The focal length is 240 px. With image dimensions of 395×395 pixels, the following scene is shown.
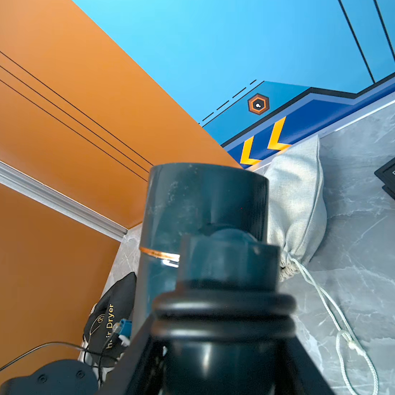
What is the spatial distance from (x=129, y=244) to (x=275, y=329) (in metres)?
0.88

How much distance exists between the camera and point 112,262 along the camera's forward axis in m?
0.97

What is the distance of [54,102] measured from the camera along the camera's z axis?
1.904 feet

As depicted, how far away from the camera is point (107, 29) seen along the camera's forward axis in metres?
0.43

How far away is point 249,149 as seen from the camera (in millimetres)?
580

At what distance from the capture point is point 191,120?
0.55 metres

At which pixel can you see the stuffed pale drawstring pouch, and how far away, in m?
(297, 200), 0.352 m

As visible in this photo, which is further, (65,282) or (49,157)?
(65,282)

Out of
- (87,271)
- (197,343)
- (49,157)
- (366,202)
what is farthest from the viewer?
(87,271)

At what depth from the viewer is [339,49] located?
378 mm

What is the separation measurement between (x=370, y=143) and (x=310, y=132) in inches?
5.86

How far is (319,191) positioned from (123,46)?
418mm

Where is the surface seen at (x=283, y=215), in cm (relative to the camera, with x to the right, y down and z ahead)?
(12.9, 2.4, 35.0)

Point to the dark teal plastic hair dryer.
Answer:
(203, 208)

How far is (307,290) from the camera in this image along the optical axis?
1.127 ft

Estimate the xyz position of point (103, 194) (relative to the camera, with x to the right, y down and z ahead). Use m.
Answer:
(-0.312, -0.013, 0.844)

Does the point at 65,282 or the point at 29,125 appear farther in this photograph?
the point at 65,282

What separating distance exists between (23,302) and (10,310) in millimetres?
31

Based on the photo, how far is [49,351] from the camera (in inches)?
30.30
